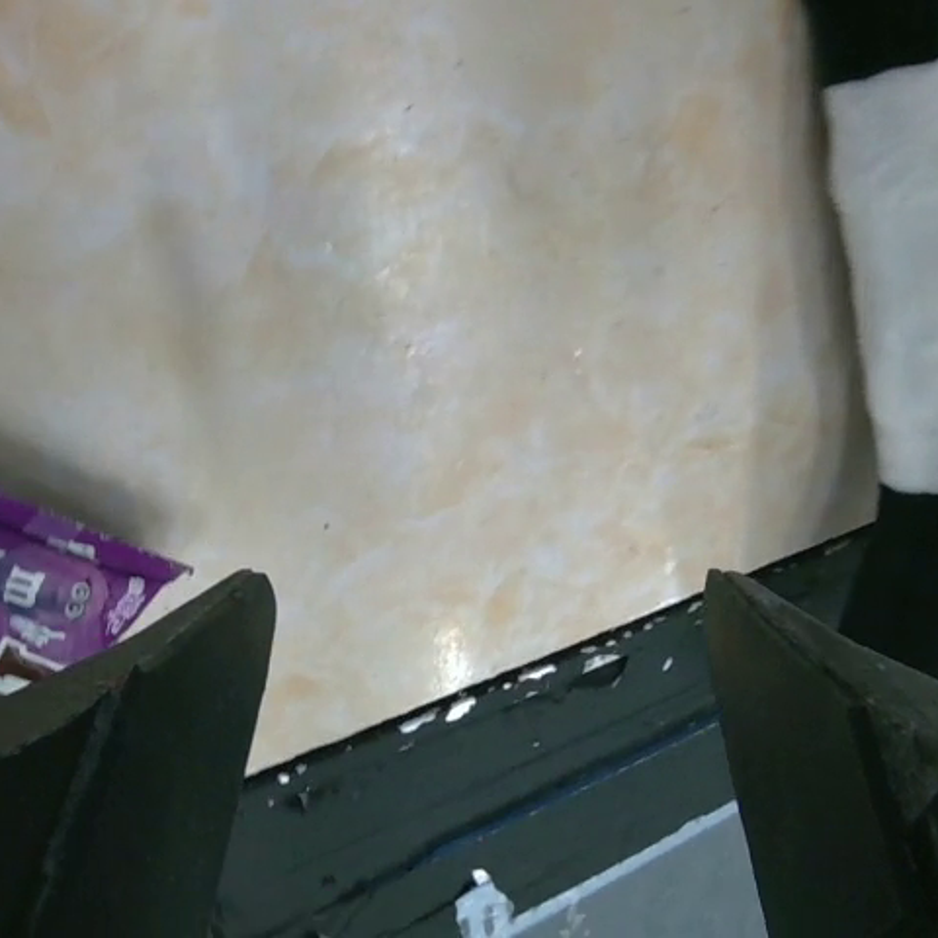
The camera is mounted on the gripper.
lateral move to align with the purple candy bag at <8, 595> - Left 113 millimeters.
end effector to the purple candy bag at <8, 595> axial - 23 millimeters.
